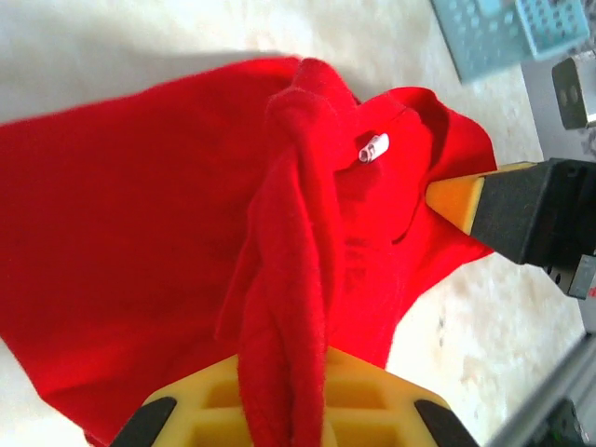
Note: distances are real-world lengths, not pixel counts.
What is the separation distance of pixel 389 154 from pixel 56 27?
0.610 ft

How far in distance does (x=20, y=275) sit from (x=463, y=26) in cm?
47.8

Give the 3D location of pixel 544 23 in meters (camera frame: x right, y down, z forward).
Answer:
(0.398, -0.320, 0.572)

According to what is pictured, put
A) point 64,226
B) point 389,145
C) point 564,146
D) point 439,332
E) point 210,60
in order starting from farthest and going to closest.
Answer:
point 564,146 → point 439,332 → point 210,60 → point 389,145 → point 64,226

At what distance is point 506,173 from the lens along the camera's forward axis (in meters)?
0.20

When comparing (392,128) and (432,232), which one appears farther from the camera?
(432,232)

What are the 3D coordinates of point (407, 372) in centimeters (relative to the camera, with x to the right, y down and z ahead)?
(9.5, 12.0, 29.8)

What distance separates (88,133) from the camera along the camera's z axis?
0.17 meters

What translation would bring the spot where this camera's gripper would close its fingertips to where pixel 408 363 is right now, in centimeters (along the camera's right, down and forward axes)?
(9.5, 7.9, 20.7)

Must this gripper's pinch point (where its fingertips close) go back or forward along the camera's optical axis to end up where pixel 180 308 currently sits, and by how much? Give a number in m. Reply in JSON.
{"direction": "forward", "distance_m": 0.085}

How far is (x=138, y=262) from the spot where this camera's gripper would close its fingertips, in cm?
11.2

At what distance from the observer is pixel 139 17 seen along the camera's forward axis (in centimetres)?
21.0

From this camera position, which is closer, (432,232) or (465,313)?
(432,232)

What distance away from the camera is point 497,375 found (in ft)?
1.26

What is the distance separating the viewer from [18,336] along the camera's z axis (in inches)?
5.74

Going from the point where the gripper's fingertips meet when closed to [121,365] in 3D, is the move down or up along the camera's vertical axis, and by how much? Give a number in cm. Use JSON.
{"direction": "down", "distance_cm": 2.7}

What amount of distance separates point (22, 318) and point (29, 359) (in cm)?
1.7

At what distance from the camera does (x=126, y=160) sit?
0.599 ft

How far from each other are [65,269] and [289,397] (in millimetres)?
136

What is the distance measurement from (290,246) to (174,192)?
13.4 centimetres

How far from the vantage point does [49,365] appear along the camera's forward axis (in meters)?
0.15

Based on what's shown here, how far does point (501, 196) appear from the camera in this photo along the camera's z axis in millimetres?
207

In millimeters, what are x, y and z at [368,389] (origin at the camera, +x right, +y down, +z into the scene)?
(15, 32, 71)

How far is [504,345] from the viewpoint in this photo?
0.40m

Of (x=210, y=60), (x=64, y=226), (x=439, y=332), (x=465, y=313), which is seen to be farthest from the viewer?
(x=465, y=313)

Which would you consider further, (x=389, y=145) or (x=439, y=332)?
(x=439, y=332)
